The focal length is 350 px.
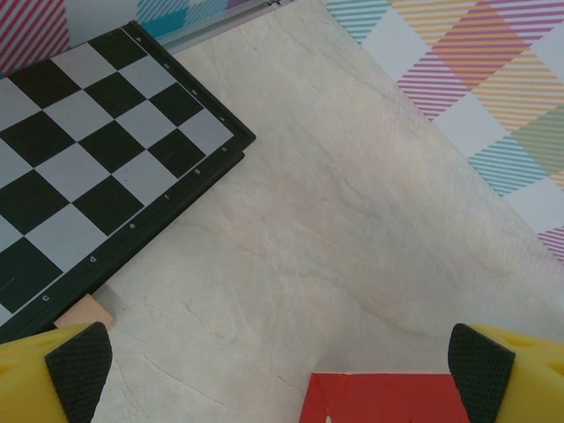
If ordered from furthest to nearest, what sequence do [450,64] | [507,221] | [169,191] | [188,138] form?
[507,221] > [450,64] > [188,138] > [169,191]

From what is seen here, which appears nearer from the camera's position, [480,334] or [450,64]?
[480,334]

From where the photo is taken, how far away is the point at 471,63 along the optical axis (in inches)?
19.27

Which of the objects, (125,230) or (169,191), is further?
(169,191)

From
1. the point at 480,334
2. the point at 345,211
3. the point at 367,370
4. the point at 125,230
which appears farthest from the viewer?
the point at 345,211

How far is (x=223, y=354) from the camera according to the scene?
31.6 cm

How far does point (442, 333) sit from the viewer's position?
1.400 ft

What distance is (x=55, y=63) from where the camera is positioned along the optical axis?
310 mm

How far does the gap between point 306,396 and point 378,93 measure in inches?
17.54

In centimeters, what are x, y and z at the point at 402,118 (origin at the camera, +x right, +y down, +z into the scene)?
(20.0, -15.0, 55.0)

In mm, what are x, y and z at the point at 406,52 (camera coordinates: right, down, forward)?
(202, -250, 536)

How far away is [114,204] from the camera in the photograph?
28.5 centimetres

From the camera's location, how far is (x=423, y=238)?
1.550 feet

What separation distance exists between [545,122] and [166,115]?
1.656ft

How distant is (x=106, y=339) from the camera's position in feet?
0.308

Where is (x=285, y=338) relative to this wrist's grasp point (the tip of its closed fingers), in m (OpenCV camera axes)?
(0.008, 0.091, 0.252)

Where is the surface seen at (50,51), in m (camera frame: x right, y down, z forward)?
(-0.236, -0.168, 0.357)

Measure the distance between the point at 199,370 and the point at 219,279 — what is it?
0.083m

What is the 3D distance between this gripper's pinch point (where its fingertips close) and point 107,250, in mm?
223

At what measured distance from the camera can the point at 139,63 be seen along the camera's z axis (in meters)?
0.345

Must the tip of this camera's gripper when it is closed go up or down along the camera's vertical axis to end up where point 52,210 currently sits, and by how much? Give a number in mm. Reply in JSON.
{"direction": "up", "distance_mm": 37}

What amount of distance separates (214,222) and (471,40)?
1.419ft

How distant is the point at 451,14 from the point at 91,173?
1.633 feet

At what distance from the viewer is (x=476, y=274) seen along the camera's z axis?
489mm

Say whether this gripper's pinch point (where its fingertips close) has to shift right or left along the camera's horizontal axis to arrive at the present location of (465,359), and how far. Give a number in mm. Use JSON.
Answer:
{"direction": "right", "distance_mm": 47}

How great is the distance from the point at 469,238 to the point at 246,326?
367mm

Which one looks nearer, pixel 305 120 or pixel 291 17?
pixel 305 120
